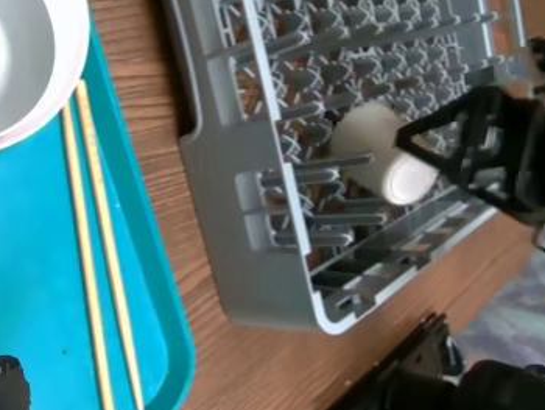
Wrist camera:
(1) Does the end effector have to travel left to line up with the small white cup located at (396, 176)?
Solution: No.
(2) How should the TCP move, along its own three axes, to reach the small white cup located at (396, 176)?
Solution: Right 10.6 cm, down 9.5 cm, forward 32.3 cm.
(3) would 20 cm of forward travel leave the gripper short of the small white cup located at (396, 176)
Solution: Yes.
